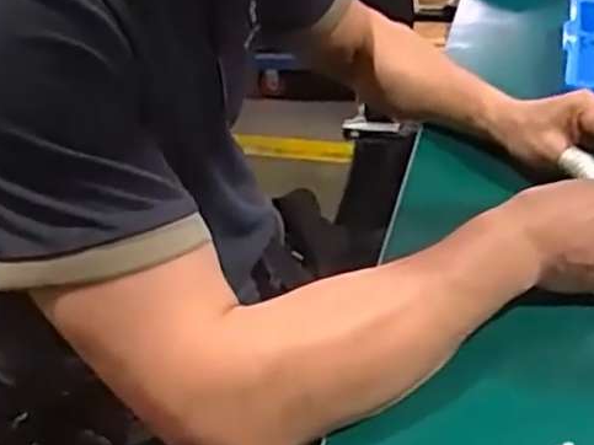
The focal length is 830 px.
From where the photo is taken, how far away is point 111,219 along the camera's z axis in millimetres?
448

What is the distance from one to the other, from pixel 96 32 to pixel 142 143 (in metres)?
0.065

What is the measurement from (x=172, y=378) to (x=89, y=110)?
151mm

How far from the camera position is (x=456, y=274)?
51.9 centimetres

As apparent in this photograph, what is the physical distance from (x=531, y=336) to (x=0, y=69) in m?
0.393

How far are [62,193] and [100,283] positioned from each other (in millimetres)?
51

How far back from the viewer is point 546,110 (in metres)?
0.698

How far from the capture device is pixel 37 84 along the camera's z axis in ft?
1.447

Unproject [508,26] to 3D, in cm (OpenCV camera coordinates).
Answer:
(27.6, -25.5, 107.5)

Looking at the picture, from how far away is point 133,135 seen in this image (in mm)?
468

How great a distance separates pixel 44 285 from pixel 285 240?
1.324 ft

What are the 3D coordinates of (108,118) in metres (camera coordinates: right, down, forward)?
(-0.102, -0.056, 0.457)

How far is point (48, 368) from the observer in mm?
681

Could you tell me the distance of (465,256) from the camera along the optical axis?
53.1 centimetres

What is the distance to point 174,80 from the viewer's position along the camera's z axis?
498 millimetres

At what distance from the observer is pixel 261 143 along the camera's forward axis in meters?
2.382

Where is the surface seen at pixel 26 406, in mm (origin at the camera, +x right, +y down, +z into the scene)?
(-227, 155, 706)

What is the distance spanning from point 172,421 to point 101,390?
26.8 centimetres
